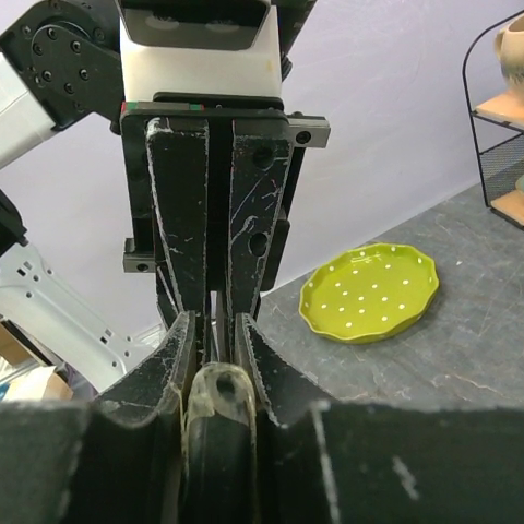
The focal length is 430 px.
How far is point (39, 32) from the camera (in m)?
0.220
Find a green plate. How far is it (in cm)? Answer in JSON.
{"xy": [368, 295], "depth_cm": 61.0}
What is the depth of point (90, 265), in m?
0.752
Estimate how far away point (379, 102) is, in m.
0.691
